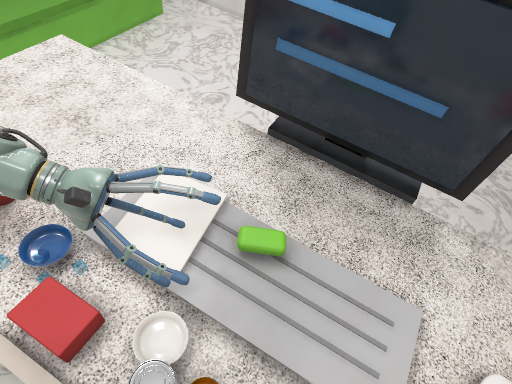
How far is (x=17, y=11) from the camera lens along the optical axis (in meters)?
2.298

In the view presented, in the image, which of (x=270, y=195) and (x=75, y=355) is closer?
(x=75, y=355)

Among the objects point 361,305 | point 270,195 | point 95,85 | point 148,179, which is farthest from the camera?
point 95,85

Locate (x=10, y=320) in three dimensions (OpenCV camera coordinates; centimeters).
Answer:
(-46.2, 24.2, 61.8)

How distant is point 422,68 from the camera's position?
27.60 inches

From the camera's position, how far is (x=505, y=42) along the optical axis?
1.979ft

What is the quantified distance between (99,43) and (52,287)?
294.6cm

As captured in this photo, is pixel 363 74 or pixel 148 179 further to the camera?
pixel 148 179

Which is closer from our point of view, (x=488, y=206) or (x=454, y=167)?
(x=454, y=167)

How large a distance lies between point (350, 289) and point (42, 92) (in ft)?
3.484

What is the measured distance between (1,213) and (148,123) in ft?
1.443

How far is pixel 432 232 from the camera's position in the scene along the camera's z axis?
2.896 ft

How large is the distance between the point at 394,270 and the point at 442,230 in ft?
0.704

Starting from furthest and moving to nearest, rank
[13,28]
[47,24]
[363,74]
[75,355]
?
[47,24], [13,28], [363,74], [75,355]

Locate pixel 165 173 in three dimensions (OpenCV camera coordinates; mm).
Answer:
(-151, -31, 546)

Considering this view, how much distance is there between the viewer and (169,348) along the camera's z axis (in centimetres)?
61.8

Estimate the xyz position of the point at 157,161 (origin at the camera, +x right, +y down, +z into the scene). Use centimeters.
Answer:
(-27.3, -8.5, 91.1)

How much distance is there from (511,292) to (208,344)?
0.734 meters

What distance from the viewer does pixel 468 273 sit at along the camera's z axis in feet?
2.681

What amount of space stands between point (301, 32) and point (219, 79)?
2.180 metres

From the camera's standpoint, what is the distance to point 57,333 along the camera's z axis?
1.857ft

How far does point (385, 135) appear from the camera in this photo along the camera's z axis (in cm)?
84.6

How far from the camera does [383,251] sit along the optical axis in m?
0.824
